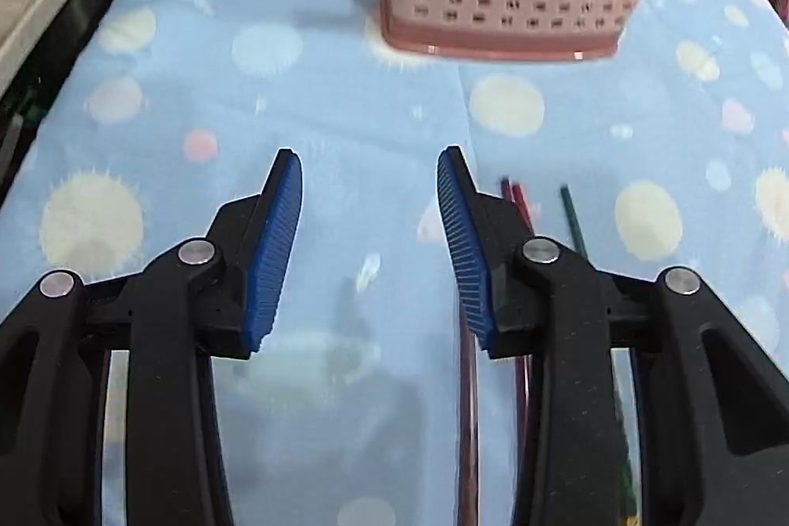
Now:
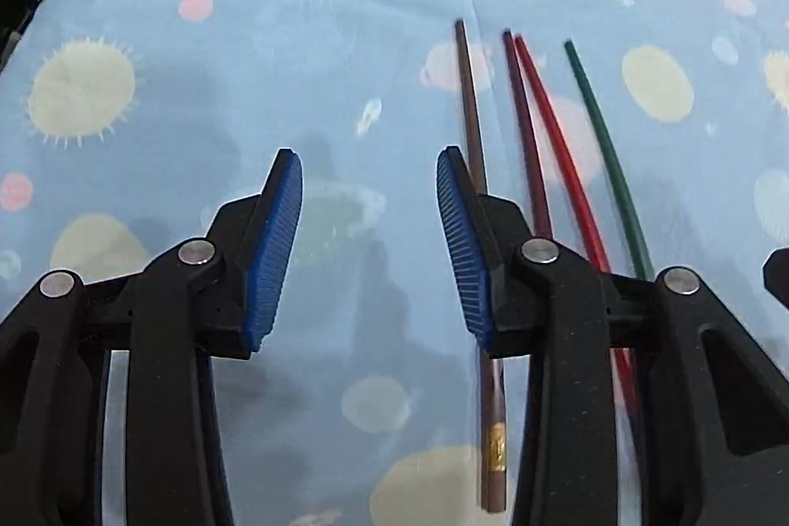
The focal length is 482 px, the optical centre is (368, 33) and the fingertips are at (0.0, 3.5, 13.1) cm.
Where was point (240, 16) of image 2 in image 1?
[243, 158]
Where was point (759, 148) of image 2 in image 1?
[741, 276]
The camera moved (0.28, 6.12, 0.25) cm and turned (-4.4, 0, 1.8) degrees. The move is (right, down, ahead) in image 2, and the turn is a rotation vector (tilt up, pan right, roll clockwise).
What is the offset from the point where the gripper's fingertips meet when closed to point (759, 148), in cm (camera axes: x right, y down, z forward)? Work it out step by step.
Same point in image 1: (741, 276)
Lens distortion: too large to triangulate
Estimated depth ≈ 21.7 cm
Right of the camera ≈ 24.1 cm
Down from the camera ≈ 7.1 cm
From the fingertips = (right, down, depth) - fingertips = (24.1, 7.1, 21.7) - (0.0, 3.5, 13.1) = (24.1, 3.6, 8.6) cm
Is that point where the fingertips would close? no
